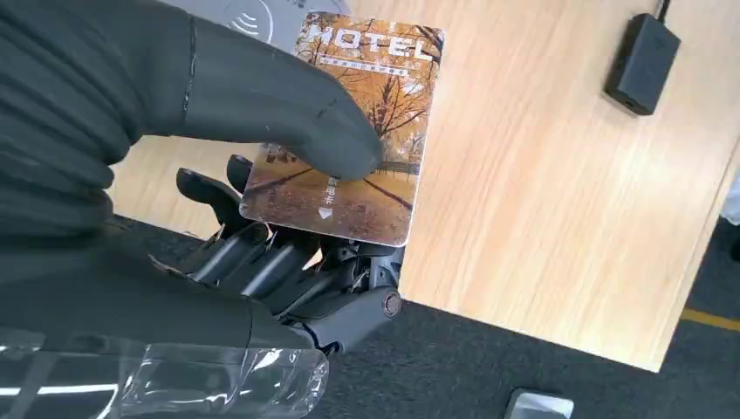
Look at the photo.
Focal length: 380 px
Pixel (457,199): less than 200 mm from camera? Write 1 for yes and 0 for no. 0
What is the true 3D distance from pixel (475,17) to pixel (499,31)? 24 mm.
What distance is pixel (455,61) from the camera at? 270 mm.
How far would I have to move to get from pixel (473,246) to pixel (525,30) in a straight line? 172 mm.
